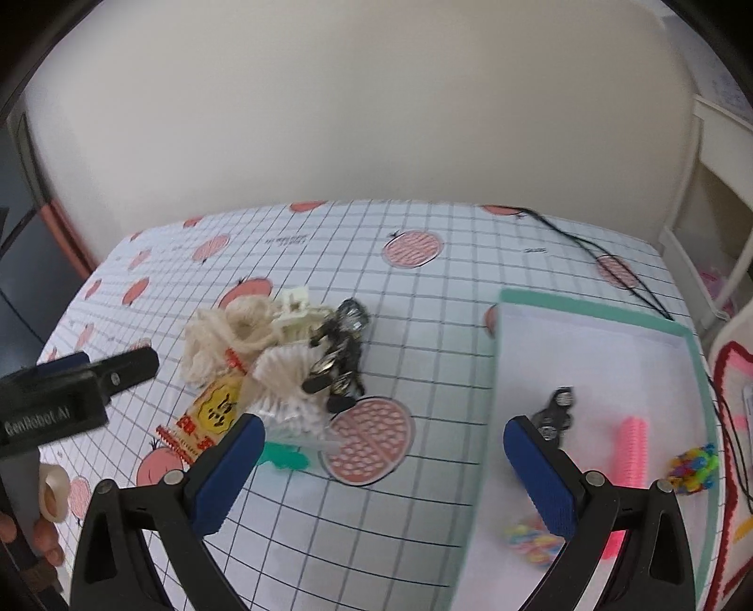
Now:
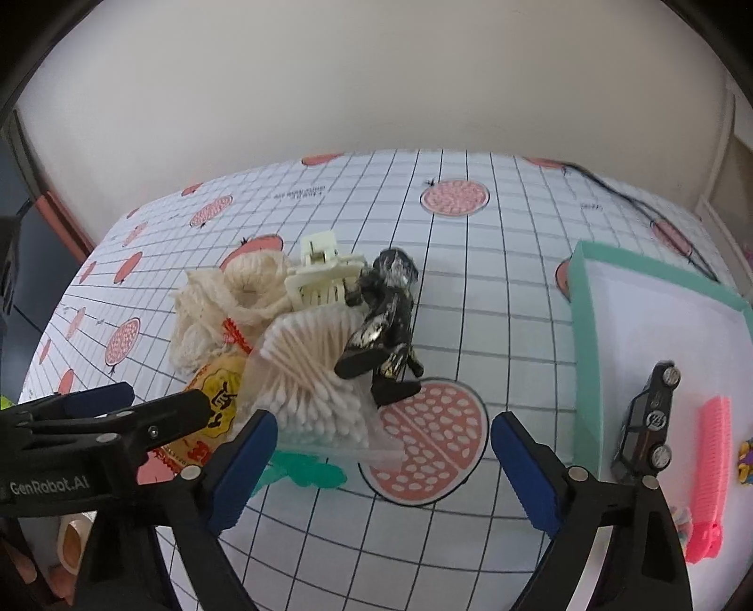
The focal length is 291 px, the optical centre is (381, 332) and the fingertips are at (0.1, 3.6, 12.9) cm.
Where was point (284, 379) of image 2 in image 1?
[269, 393]
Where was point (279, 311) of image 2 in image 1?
[267, 344]
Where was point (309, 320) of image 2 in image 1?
[288, 352]
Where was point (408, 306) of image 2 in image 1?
[356, 345]
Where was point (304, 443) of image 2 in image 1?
[281, 437]
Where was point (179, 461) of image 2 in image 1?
[190, 451]
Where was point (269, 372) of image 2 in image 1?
[259, 388]
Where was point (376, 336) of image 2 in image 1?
[329, 366]
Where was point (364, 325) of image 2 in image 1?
[323, 358]
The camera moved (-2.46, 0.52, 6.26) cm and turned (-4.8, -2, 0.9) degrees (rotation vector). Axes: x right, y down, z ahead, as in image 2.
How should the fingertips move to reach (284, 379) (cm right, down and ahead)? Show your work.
Match in image 1: (269, 393)
Lens distortion: too large to triangulate
Estimated depth ≈ 13.3 cm
Right of the camera ≈ -4.7 cm
Down from the camera ≈ 2.3 cm
From the fingertips = (right, down, depth) - fingertips = (-4.7, 2.3, 13.3) - (0.1, 3.6, 12.9) = (-4.8, -1.3, 0.4) cm
Would closing now pinch that exact spot? maybe
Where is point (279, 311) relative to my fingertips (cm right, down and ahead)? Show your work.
Match in image 1: (267, 344)
Lens distortion: too large to triangulate
Estimated depth ≈ 16.8 cm
Right of the camera ≈ -6.2 cm
Down from the camera ≈ -1.3 cm
From the fingertips = (right, down, depth) - fingertips = (-6.2, -1.3, 16.8) - (0.1, 3.6, 12.9) = (-6.3, -4.9, 3.9) cm
Would closing now pinch that exact spot? no
